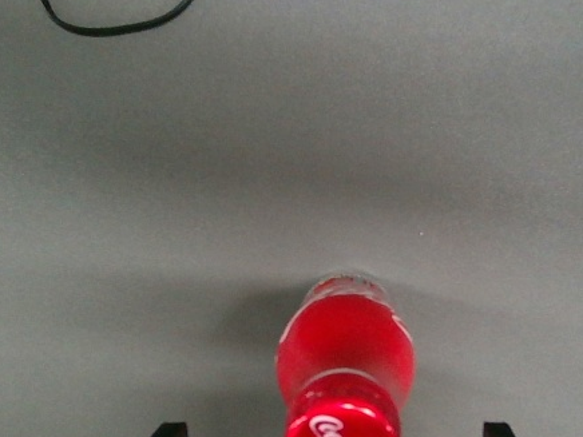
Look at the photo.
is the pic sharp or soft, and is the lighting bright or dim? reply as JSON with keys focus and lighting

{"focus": "soft", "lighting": "dim"}

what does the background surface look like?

plain, smooth grey surface

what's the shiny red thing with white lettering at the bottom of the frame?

a bottle

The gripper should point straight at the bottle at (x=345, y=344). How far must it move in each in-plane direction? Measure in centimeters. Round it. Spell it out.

right by one centimetre, up by three centimetres

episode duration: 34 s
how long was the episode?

34 s

